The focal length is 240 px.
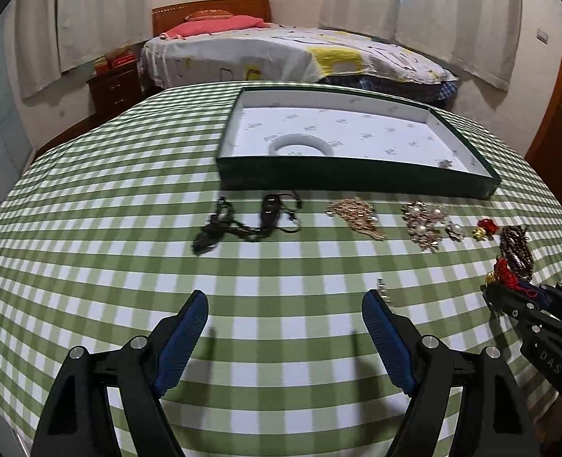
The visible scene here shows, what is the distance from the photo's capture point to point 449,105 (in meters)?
1.273

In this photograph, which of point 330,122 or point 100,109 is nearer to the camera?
point 330,122

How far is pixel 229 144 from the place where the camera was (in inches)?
9.21

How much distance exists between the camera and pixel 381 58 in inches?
26.87

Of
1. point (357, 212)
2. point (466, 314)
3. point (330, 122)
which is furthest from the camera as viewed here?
point (330, 122)

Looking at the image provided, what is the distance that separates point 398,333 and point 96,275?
0.676 feet

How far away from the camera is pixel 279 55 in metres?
0.547

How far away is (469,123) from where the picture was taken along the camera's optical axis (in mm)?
474

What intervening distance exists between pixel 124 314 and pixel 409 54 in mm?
1727

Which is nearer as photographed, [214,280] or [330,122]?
[214,280]

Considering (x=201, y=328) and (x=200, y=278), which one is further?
(x=200, y=278)

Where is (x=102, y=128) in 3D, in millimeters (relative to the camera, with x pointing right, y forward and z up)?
(-339, 329, 190)

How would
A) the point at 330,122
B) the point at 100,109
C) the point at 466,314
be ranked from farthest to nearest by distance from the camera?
the point at 100,109, the point at 330,122, the point at 466,314

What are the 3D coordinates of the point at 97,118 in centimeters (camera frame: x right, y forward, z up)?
(-155.9, 142.5, 93.7)

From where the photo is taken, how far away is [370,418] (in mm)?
96

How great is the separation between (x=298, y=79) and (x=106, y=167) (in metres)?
0.508

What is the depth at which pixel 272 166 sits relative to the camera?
0.632ft

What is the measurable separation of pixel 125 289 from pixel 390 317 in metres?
0.169

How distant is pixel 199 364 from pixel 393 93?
1.068m

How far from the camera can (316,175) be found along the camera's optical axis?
0.202 m

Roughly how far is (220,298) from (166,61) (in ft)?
5.513

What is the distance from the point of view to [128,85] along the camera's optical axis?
1434 millimetres

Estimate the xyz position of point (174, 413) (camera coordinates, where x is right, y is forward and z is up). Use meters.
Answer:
(-0.061, 0.095, -0.103)
